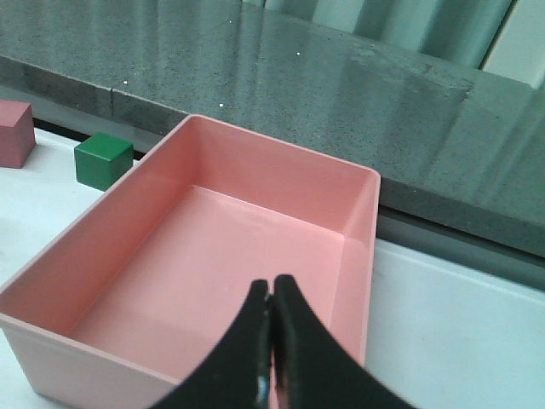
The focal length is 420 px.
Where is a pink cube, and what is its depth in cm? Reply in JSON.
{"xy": [18, 141], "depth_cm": 50.1}
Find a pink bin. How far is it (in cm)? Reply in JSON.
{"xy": [122, 306], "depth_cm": 38.9}
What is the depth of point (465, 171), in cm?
55.9
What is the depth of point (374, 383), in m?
0.067
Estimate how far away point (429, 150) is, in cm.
59.0
